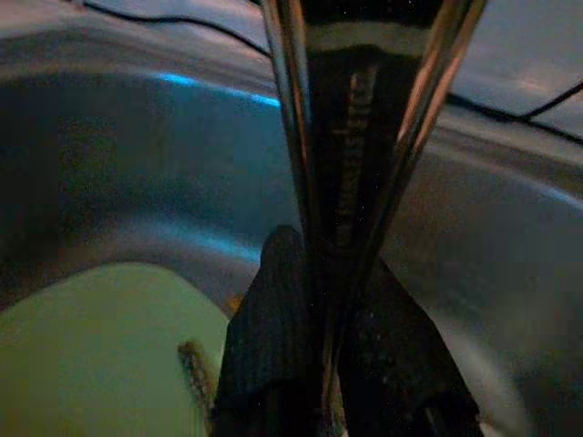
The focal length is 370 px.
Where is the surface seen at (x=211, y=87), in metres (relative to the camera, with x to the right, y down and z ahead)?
(-0.062, -0.101, 0.291)

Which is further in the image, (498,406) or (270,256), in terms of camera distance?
(498,406)

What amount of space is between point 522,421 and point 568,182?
0.182 meters

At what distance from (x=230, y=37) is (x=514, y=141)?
0.273m

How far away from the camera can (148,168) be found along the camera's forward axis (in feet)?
1.041

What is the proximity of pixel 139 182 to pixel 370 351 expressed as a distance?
302 mm

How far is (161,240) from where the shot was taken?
1.123 ft

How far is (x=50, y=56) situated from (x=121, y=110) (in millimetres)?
60

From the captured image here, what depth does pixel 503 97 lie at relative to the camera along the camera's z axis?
32.7 centimetres

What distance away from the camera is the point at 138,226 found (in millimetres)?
337

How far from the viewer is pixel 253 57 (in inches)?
13.42

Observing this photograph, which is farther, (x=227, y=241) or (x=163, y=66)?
(x=227, y=241)

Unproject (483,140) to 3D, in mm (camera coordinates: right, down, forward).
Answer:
(158, -60, 295)

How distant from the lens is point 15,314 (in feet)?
0.897

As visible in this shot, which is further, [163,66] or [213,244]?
[213,244]

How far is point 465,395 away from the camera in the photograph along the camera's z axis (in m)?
0.055

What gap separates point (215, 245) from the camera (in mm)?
349
